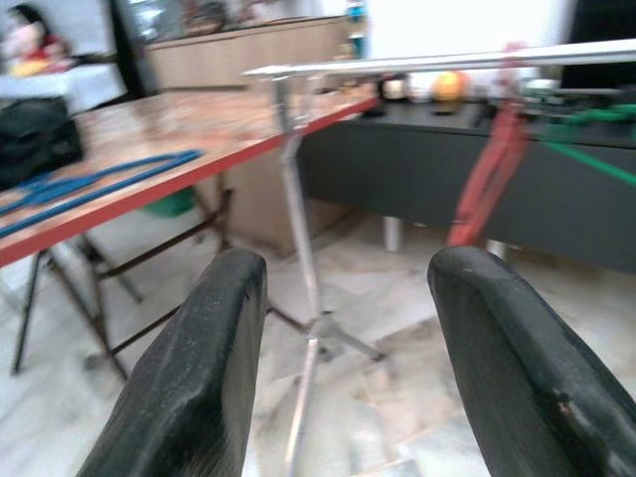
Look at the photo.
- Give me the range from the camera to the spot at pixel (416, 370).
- 107.5 centimetres.
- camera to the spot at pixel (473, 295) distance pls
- 7.8 centimetres.
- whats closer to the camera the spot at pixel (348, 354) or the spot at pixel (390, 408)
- The spot at pixel (390, 408).
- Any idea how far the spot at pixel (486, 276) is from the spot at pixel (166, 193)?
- 58.2 centimetres.
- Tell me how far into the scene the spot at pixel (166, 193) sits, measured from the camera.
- 59.3 centimetres.
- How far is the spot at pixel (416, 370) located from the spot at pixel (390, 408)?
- 14.3 centimetres.
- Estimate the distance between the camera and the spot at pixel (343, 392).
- 103.4 centimetres.
